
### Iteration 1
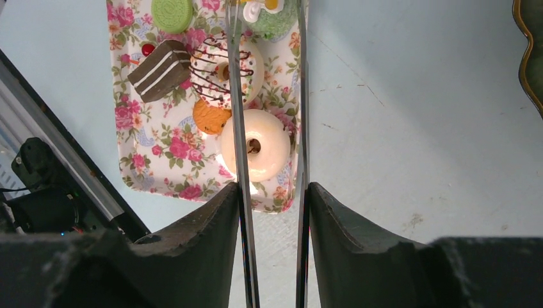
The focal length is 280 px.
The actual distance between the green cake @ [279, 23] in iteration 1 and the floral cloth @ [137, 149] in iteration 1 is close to 21.9 cm.
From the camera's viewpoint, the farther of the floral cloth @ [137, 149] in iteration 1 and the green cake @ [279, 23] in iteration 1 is the floral cloth.

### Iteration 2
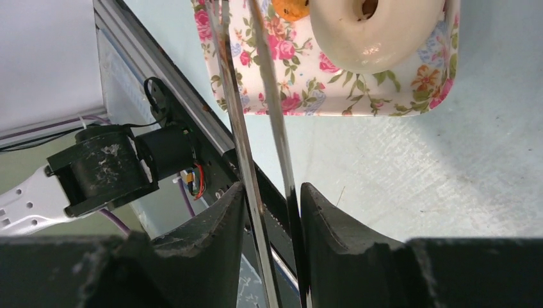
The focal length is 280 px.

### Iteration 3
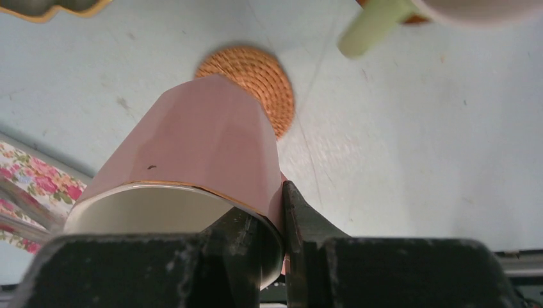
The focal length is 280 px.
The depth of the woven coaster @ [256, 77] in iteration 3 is 24.6 cm.
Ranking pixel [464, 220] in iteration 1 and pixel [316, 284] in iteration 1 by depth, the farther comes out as pixel [316, 284] in iteration 1.
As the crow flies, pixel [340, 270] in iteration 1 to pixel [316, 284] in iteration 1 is 25.6 cm.
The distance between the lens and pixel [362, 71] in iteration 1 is 24.8 cm.
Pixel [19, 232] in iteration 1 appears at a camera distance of 29.7 cm.
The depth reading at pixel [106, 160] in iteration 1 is 35.0 cm.
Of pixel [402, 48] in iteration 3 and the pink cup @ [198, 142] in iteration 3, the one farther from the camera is pixel [402, 48] in iteration 3.
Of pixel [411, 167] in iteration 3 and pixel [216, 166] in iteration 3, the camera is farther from pixel [411, 167] in iteration 3.
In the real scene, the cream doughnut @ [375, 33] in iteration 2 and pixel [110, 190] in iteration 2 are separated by 27.5 cm, point to point.
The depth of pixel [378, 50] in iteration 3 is 22.2 cm.
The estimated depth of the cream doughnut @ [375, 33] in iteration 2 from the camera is 13.4 cm.
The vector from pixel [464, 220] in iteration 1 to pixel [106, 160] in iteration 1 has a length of 40.4 cm.
